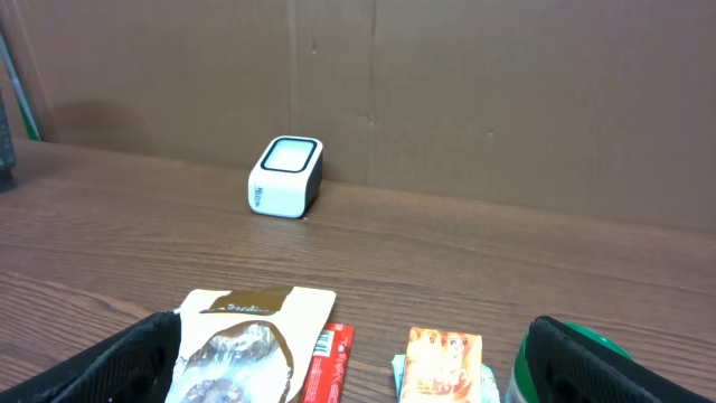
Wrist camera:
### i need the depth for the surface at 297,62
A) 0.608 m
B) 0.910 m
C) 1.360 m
A)

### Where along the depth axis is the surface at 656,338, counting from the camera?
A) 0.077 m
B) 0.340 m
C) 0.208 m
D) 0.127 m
B)

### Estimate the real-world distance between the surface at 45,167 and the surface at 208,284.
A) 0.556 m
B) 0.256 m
A)

